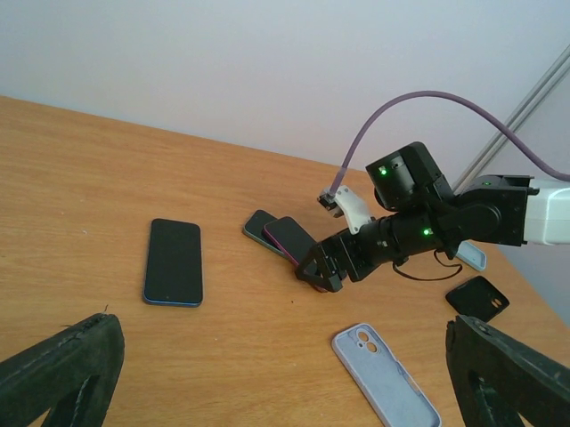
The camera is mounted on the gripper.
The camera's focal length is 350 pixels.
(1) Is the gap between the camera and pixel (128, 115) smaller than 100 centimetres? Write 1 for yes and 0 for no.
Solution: 1
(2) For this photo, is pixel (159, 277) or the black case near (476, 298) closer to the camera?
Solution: pixel (159, 277)
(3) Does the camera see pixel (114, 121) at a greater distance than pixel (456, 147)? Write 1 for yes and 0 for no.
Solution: 0
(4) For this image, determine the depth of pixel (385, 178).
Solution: 39.9 centimetres
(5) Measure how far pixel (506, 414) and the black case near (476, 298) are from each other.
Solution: 66.9 centimetres
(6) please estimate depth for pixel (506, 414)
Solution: 7.9 centimetres
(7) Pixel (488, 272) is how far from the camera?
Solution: 75.5 centimetres
